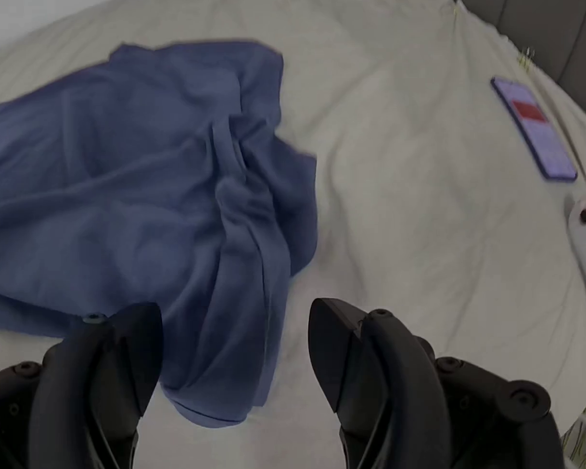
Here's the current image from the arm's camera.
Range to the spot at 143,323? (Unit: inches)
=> 3.7 inches
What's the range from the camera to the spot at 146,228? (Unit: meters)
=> 0.158 meters
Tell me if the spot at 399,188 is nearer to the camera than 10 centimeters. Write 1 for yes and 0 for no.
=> 0
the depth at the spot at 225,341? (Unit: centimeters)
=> 13.1 centimeters
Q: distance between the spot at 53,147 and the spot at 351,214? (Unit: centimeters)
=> 28.7 centimeters
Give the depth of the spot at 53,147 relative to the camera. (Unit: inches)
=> 7.5 inches
